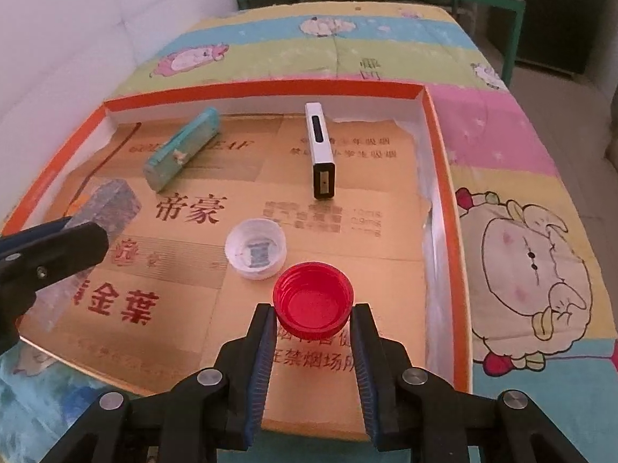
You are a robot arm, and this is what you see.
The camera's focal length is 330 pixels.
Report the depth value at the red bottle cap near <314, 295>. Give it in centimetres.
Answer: 12.9 cm.
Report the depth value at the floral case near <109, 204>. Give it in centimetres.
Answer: 13.4 cm.
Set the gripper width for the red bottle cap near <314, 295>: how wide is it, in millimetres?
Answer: 30 mm.
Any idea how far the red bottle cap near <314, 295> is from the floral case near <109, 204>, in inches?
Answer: 4.1 in.
